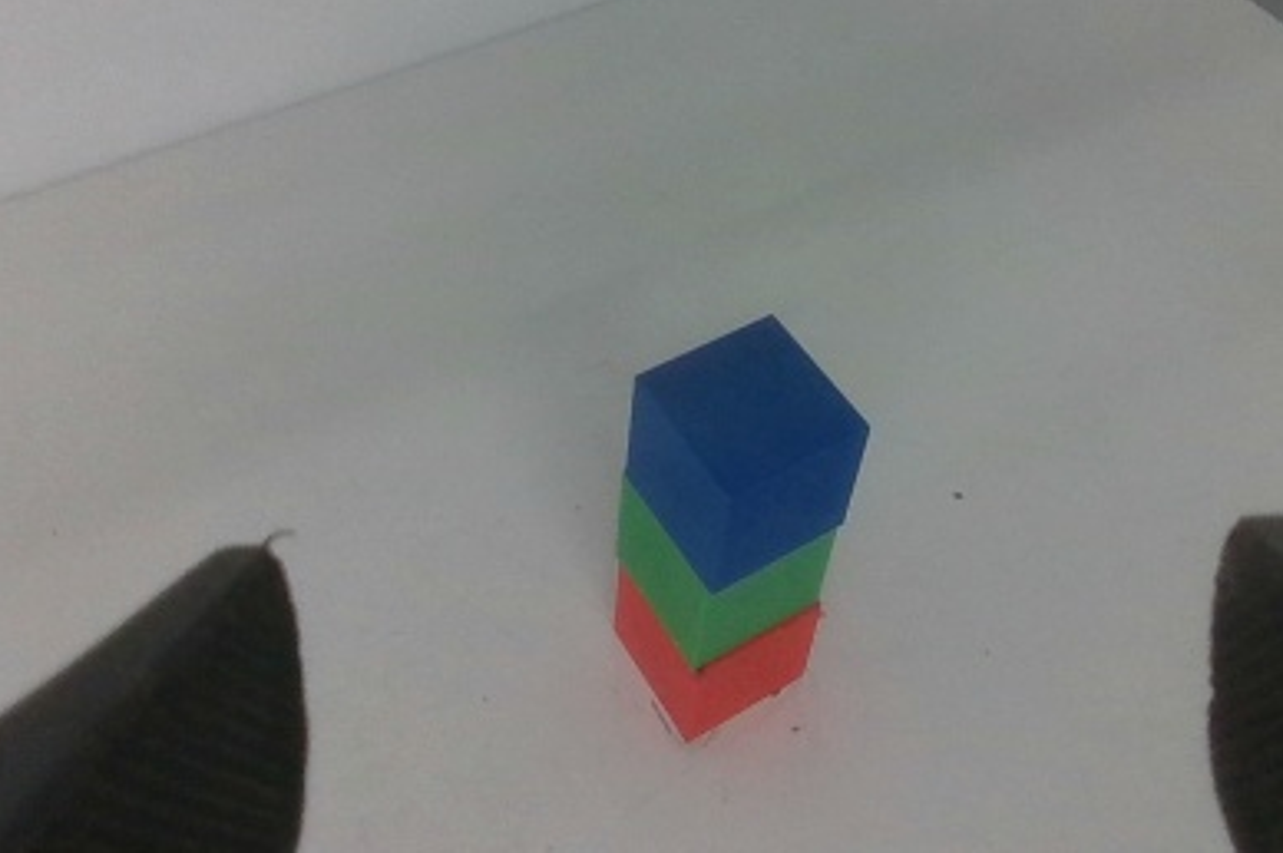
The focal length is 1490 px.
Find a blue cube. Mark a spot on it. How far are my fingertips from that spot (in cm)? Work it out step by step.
Where the fingertips would meet: at (770, 625), depth ≈ 11.9 cm
Blue cube: at (748, 438), depth ≈ 42.1 cm
Ahead = object depth - fingertip depth = 42.1 - 11.9 = 30.2 cm
Right of the fingertips ≈ 0.3 cm
Down from the fingertips ≈ 2.0 cm
Total distance = √(ahead² + right² + down²) = √(30.2² + 0.3² + 2.0²) = 30.3 cm
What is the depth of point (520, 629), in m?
0.533
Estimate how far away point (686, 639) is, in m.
0.470
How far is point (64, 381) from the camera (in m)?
0.596
